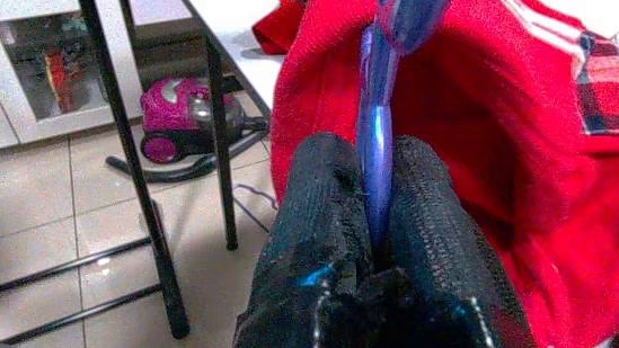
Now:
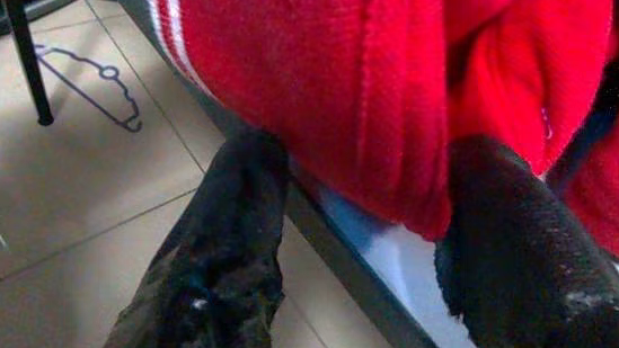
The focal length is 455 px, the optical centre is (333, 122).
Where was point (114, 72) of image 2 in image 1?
hidden
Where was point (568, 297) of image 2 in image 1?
on the gripper
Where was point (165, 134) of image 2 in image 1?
hidden
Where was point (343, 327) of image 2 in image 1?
out of view
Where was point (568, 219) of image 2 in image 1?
on the gripper
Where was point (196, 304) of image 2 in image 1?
on the gripper
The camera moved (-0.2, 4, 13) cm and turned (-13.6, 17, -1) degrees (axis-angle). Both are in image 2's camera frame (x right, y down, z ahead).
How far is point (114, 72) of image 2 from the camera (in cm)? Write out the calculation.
In image 1: hidden, so can't triangulate
Estimated depth ≈ 94.1 cm
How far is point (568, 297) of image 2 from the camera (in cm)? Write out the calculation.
In image 1: it moves with the camera, so can't triangulate
Estimated depth ≈ 5.5 cm
